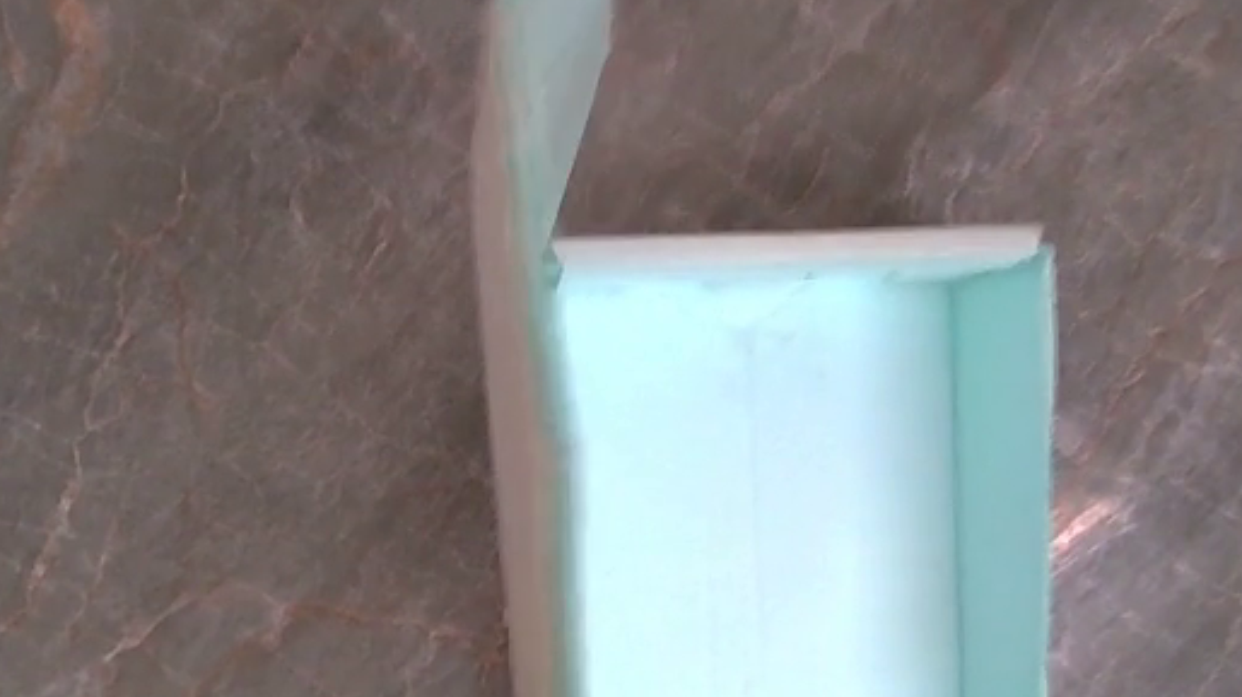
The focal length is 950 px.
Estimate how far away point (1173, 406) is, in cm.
24.6
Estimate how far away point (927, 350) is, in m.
0.235
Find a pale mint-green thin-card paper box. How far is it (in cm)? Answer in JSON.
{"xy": [775, 440], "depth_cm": 23.2}
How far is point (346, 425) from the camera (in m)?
0.220
